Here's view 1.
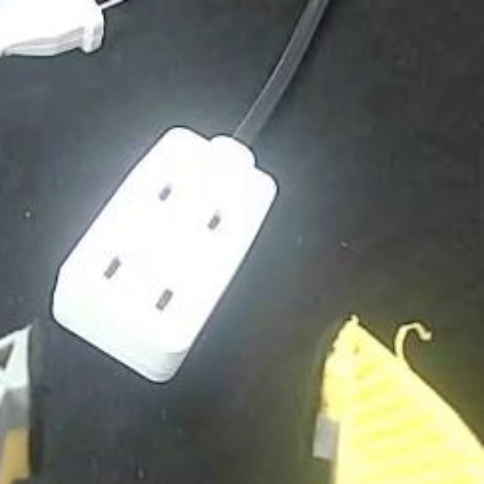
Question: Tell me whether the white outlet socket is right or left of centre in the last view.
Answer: left

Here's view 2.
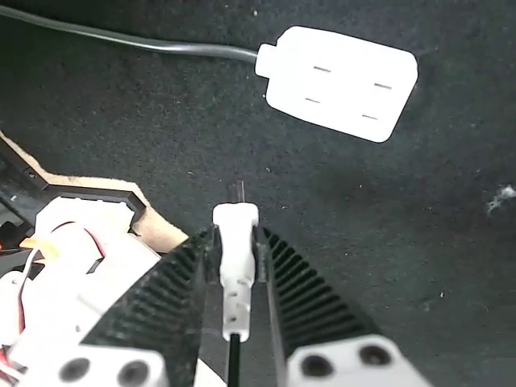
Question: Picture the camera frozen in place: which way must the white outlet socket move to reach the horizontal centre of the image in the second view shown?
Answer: left

